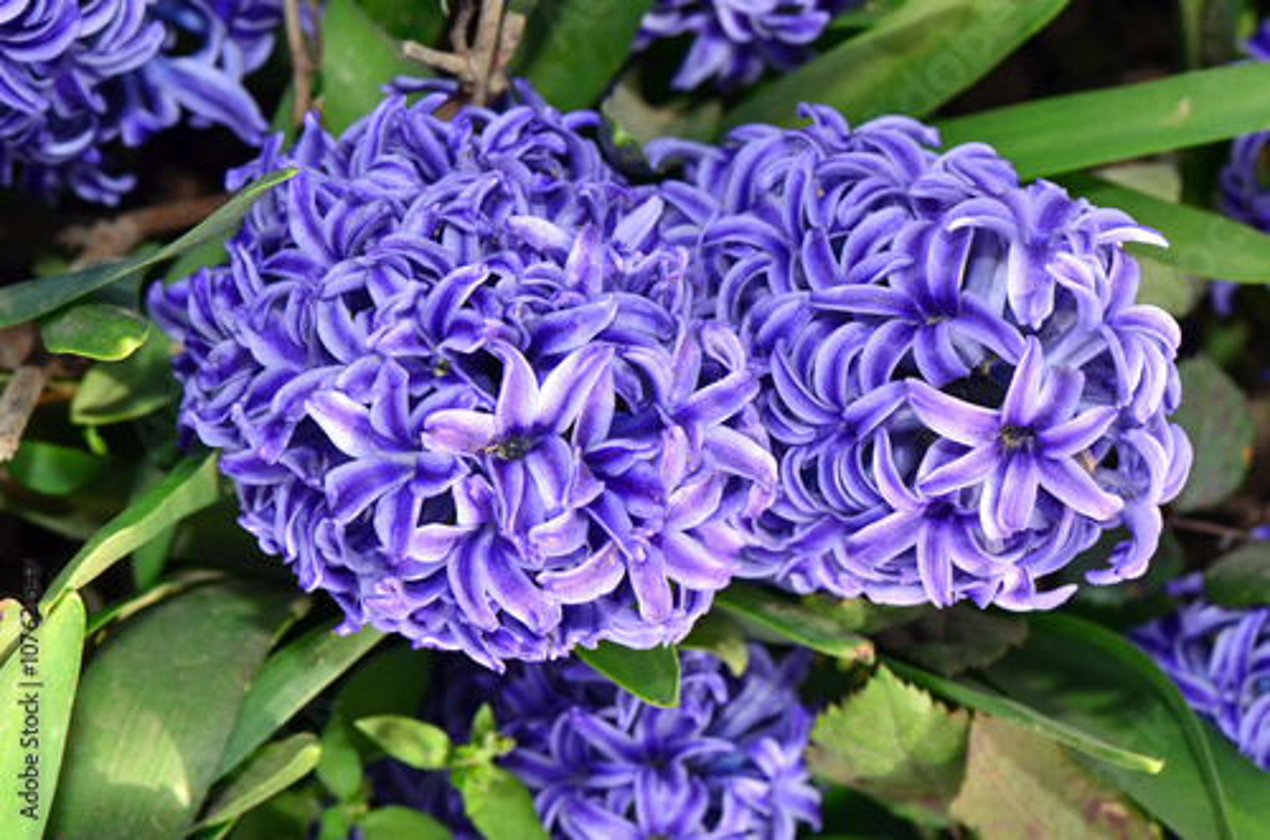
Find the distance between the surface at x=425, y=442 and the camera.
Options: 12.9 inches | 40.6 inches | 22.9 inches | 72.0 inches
12.9 inches
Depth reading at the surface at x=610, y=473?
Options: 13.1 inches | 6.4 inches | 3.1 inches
13.1 inches
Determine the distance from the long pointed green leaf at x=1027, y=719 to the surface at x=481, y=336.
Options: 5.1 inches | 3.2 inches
5.1 inches
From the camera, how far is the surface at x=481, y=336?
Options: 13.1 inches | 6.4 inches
13.1 inches
